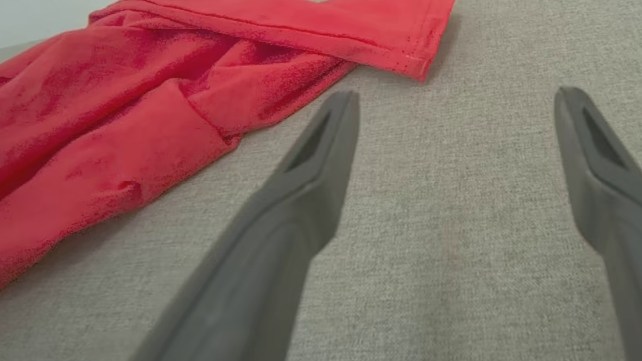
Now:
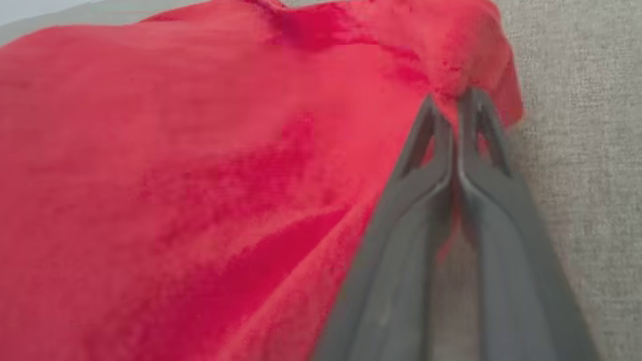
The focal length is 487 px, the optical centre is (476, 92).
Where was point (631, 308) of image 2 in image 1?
[454, 118]
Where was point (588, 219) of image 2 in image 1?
[439, 89]
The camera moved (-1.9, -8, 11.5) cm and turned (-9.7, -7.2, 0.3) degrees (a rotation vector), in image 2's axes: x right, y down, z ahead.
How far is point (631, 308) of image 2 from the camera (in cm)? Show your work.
In image 1: (454, 118)
Lens distortion: small
Without the rotation = (454, 118) rotated by (9.7, 7.2, -0.3) degrees = (515, 35)
Parallax in y = 35 − 308 = -273 px
Pixels from centre = 35 − 92 = -57 px
Depth = (focal length × move down − pixels from centre × move ahead) ÷ parallax = (487 × (-8) − (-57) × 11.5) ÷ (-273) = (-3896 − (-655.5)) ÷ (-273) = -3240.5 ÷ (-273) = 11.9 cm
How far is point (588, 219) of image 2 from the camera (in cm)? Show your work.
In image 1: (439, 89)
Lens distortion: small
Without the rotation = (439, 89) rotated by (9.7, 7.2, -0.3) degrees = (500, 6)
Parallax in y = 6 − 219 = -213 px
Pixels from centre = 6 − 92 = -86 px
Depth = (focal length × move down − pixels from centre × move ahead) ÷ parallax = (487 × (-8) − (-86) × 11.5) ÷ (-213) = (-3896 − (-989)) ÷ (-213) = -2907 ÷ (-213) = 13.6 cm
